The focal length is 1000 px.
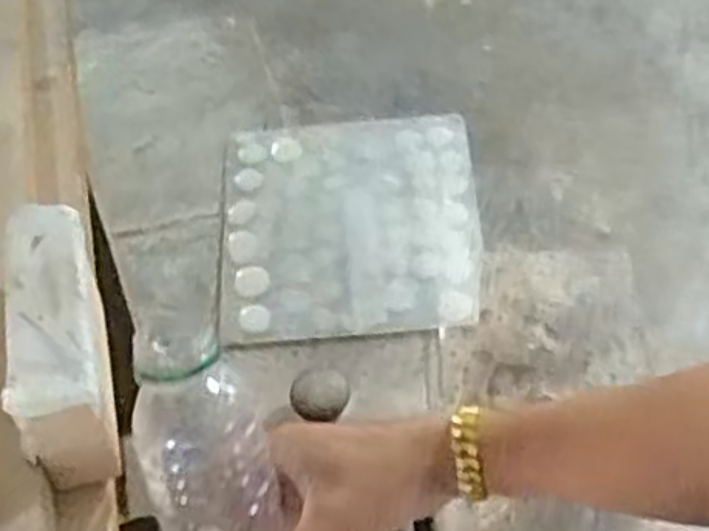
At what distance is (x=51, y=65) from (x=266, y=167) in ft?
0.573

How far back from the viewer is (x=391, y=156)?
0.766m

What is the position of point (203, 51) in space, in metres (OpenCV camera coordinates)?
(-0.285, -0.403, 1.885)

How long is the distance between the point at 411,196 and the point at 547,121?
108.4cm

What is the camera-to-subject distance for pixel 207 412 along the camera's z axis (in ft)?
1.503

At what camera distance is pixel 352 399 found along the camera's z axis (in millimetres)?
645

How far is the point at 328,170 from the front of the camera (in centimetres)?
77.2

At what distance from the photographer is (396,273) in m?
0.694

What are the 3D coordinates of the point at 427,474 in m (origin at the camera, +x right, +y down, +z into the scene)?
(0.036, 0.103, 0.493)

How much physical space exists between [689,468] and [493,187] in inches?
54.49

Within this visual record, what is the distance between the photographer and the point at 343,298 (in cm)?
69.0

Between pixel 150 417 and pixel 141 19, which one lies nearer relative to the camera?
pixel 150 417

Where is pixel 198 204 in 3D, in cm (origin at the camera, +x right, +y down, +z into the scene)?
(-26.6, -10.4, 170.9)

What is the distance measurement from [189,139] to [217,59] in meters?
0.177

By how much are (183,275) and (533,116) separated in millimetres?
772

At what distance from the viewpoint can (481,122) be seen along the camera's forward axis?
6.487 feet

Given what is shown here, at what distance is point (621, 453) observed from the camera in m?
0.456

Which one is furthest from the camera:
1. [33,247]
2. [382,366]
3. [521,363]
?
[521,363]

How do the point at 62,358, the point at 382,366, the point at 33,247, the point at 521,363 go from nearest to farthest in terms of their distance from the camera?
the point at 62,358
the point at 33,247
the point at 382,366
the point at 521,363

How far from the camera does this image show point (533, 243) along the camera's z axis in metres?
1.683

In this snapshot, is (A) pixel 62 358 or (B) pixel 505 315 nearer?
(A) pixel 62 358

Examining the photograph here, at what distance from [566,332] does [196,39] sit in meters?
1.237

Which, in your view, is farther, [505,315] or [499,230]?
[499,230]
